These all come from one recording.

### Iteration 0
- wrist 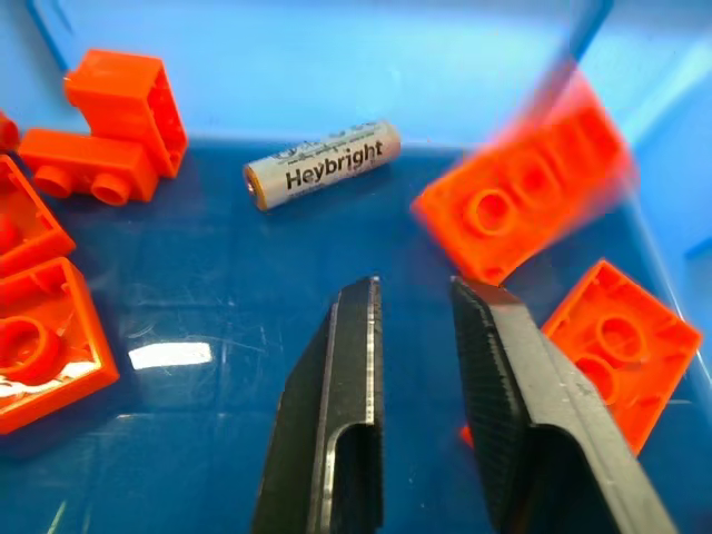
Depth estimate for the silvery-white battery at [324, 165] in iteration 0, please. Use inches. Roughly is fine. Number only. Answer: 6

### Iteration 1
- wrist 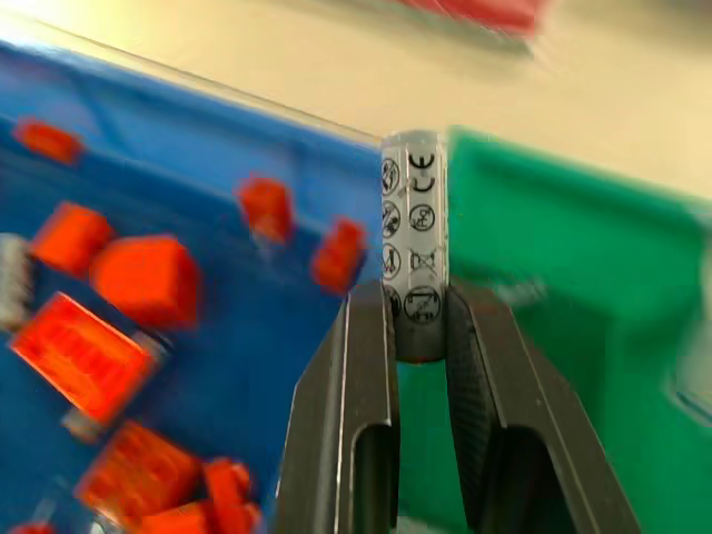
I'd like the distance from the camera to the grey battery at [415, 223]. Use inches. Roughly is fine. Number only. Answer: 3
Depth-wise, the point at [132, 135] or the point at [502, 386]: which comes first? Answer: point at [502, 386]
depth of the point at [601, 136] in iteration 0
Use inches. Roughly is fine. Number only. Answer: 5
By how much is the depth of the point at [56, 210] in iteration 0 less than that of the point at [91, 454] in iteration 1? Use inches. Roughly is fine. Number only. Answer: 2
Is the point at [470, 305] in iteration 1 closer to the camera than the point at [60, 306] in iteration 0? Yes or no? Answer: yes
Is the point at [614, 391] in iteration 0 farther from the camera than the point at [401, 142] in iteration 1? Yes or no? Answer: yes
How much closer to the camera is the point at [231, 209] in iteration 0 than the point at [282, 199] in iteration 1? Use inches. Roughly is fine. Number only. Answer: 3
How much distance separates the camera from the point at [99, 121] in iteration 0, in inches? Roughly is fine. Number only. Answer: 5
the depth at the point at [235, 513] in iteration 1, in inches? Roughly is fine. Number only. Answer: 7
